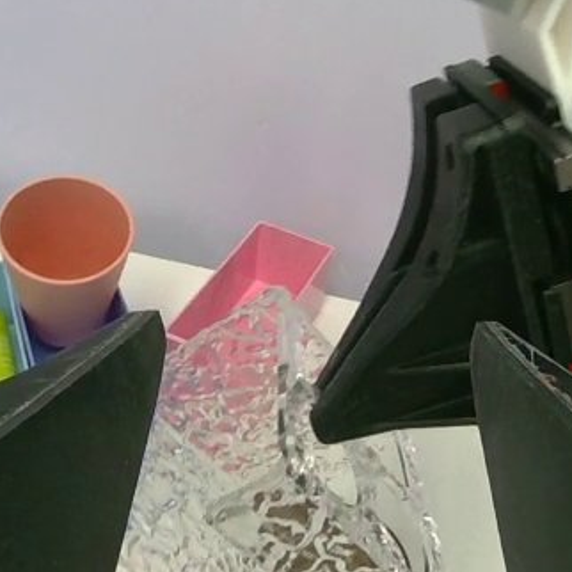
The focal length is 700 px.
What is the forward (approach-axis) distance from the jaw tips to the salmon cup seen at <68, 246>? Measure in inches.
=> Estimated 10.3 inches.
In this picture, the salmon cup seen at <68, 246> is left of the gripper or right?
=> The salmon cup seen at <68, 246>? left.
